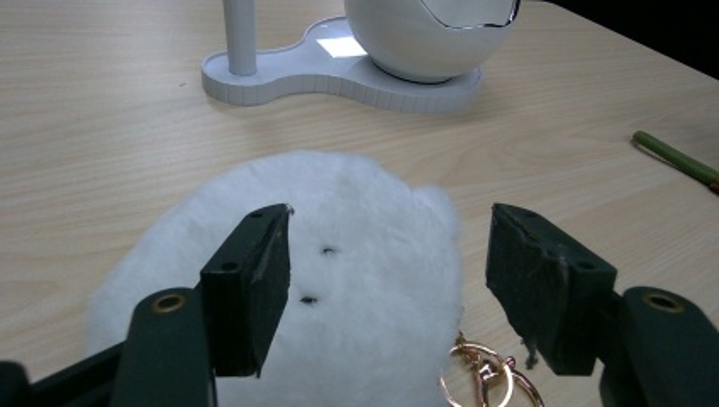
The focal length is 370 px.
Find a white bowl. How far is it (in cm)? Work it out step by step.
Position in the image: (428, 39)
Edges: (358, 41), (502, 41)
Size in pixels = 502 − 358 = 144 px
True size ≈ 10.8 cm
Distance from the camera = focal length × true size / size in pixels = 370 × 10.8 / 144 = 27.8 cm
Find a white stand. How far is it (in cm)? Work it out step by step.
Position in the image: (326, 65)
Edges: (228, 49), (473, 95)
Size in pixels = √((473 − 228)² + (95 − 49)²) = 249 px
True size ≈ 20.0 cm
Distance from the camera = focal length × true size / size in pixels = 370 × 20.0 / 249 = 29.7 cm
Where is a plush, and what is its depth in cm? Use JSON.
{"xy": [363, 343], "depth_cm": 13.9}
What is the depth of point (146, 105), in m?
0.244
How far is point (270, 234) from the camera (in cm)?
8.7
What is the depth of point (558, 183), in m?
0.261
